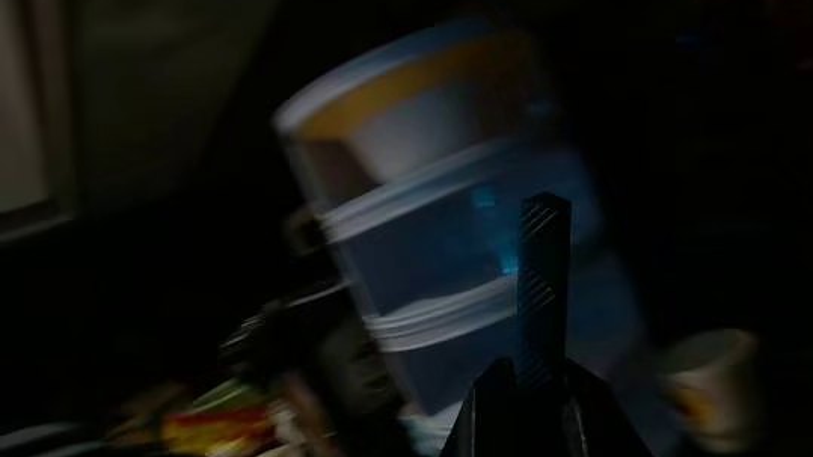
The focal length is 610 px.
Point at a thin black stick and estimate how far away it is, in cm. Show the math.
Pixel: (540, 285)
Edges: (537, 388), (547, 193)
Span in pixels = √((547 - 537)² + (388 - 193)²) = 195 px
Physical span ≈ 3.1 cm
Distance = focal length × physical span / span in pixels = 610 × 3.1 / 195 = 9.7 cm
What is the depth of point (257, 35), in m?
0.754
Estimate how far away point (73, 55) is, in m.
0.646
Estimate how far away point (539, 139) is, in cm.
49.0
